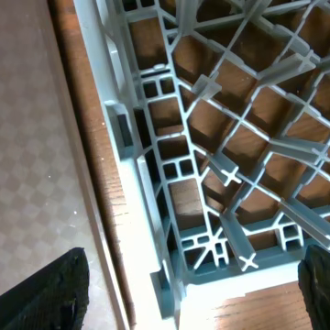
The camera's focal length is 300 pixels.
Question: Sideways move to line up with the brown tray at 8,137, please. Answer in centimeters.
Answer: left 15 centimeters

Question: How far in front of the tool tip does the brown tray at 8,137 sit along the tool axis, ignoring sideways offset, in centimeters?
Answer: about 16 centimeters

